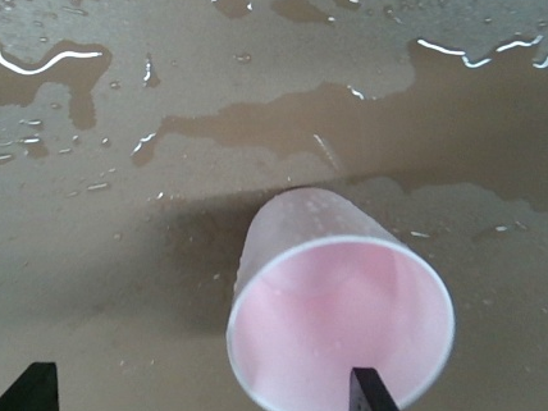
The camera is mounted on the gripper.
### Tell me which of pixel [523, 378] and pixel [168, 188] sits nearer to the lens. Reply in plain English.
Pixel [168, 188] is nearer.

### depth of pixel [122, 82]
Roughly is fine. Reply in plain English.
Roughly 8 inches from the viewpoint.

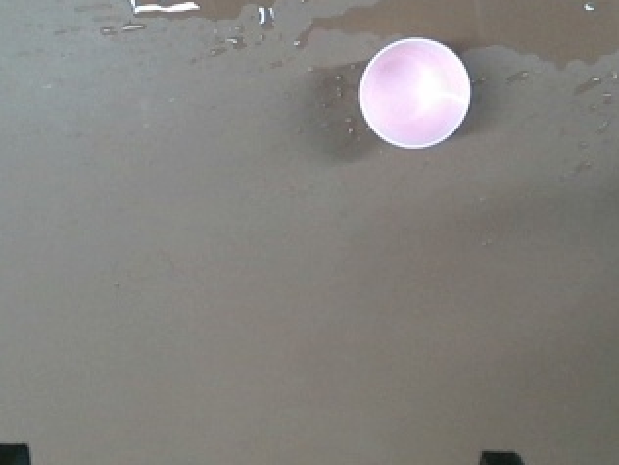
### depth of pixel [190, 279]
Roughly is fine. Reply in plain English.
Roughly 25 inches from the viewpoint.

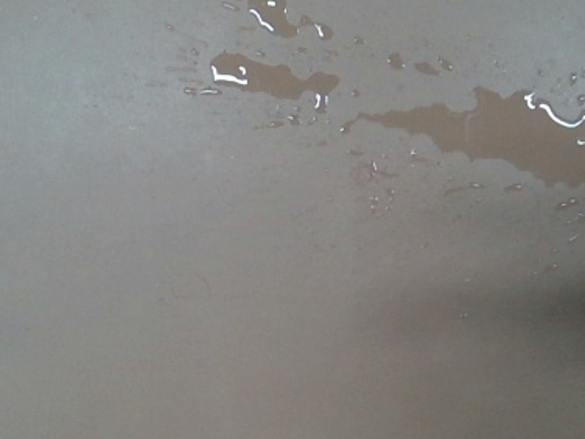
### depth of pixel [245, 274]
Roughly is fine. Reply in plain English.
Roughly 24 inches from the viewpoint.

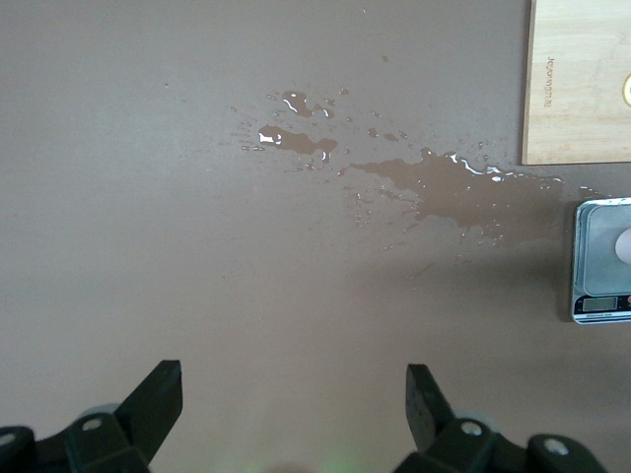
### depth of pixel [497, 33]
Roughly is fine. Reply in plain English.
Roughly 22 inches from the viewpoint.

